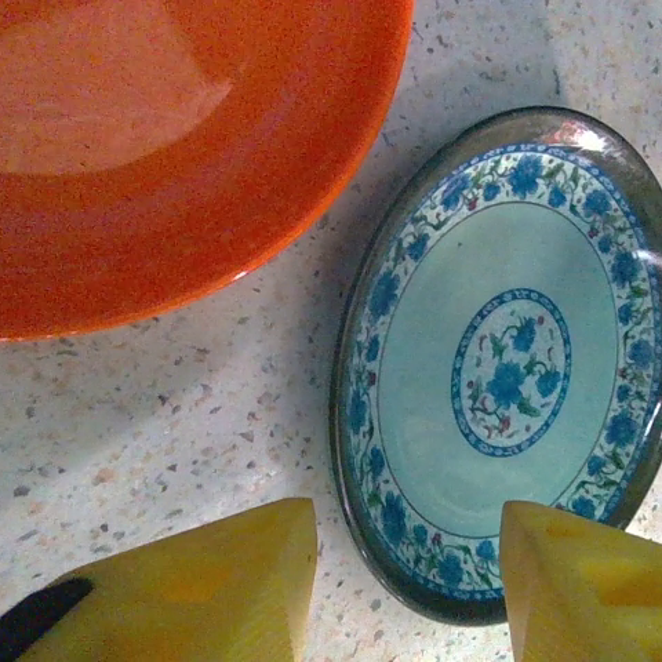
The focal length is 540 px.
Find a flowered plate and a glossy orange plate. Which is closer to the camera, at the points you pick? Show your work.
Flowered plate: pixel (512, 364), depth ~ 17.2 cm
Glossy orange plate: pixel (153, 144), depth ~ 10.3 cm
Compare the depths: 10.3 < 17.2
Closer: glossy orange plate
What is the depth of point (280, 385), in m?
0.129
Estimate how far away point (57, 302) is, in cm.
8.6
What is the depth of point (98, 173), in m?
0.097
